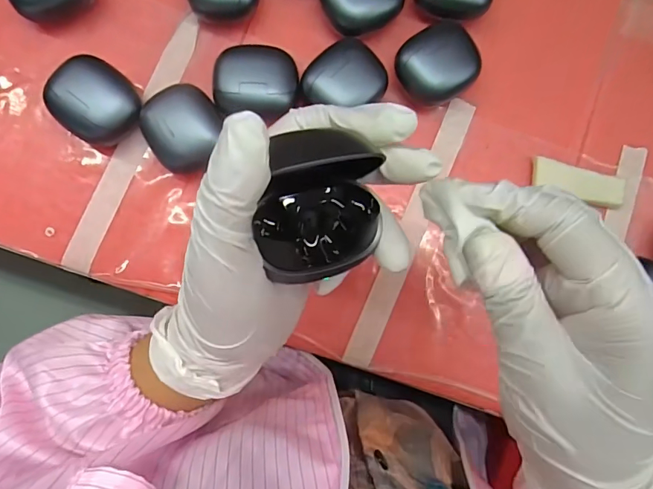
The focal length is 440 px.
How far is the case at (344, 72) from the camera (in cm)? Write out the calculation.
Edge pixels: (300, 78), (388, 78)
Real size ≈ 6.1 cm
Apparent size = 388 − 300 = 88 px
Distance from the camera = focal length × real size / apparent size = 440 × 6.1 / 88 = 30.5 cm
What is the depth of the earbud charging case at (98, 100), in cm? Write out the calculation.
Edge pixels: (54, 70), (128, 132)
Real size ≈ 6.5 cm
Apparent size = √((128 − 54)² + (132 − 70)²) = 97 px
Distance from the camera = focal length × real size / apparent size = 440 × 6.5 / 97 = 29.5 cm
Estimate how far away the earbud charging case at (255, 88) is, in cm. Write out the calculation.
Edge pixels: (212, 83), (298, 83)
Real size ≈ 5.9 cm
Apparent size = 298 − 212 = 86 px
Distance from the camera = focal length × real size / apparent size = 440 × 5.9 / 86 = 30.2 cm
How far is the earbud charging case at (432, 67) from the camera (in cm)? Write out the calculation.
Edge pixels: (401, 85), (473, 40)
Real size ≈ 6.0 cm
Apparent size = √((473 − 401)² + (85 − 40)²) = 85 px
Distance from the camera = focal length × real size / apparent size = 440 × 6.0 / 85 = 31.1 cm
